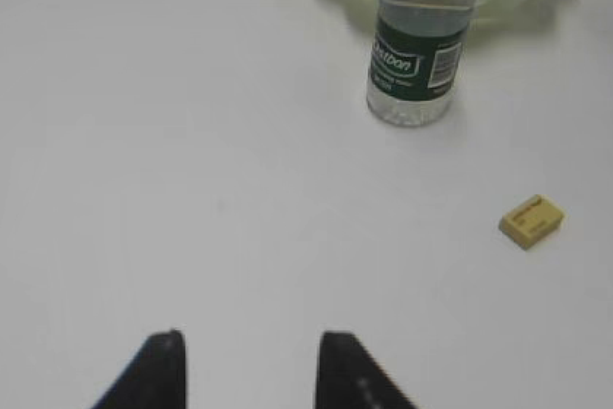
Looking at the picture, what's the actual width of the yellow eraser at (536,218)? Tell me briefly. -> The span of the yellow eraser at (536,218) from edge to edge is 0.9 inches.
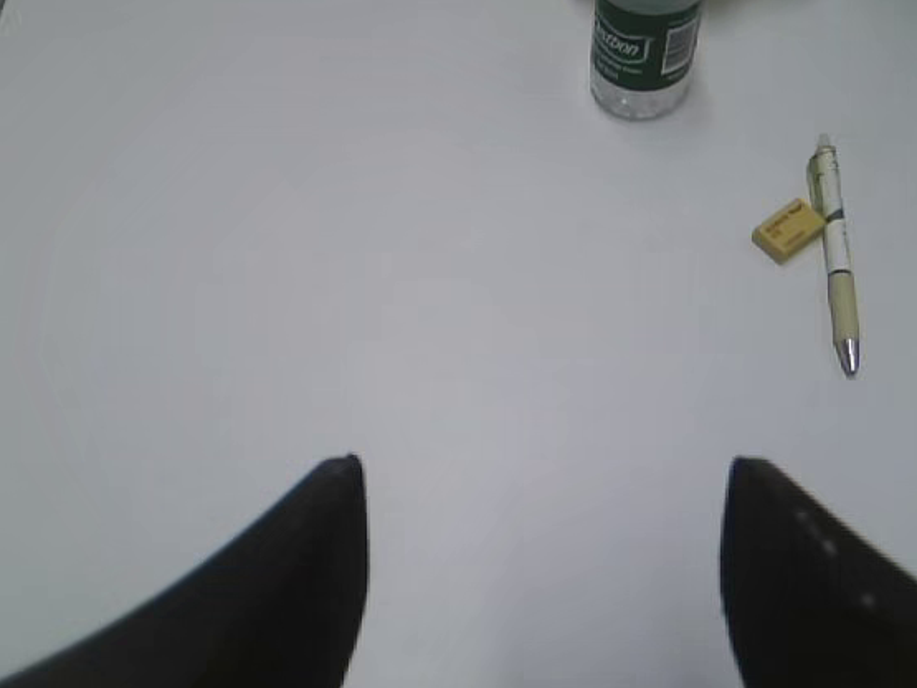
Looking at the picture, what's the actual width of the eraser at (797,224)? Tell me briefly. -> The span of the eraser at (797,224) from edge to edge is 0.8 inches.
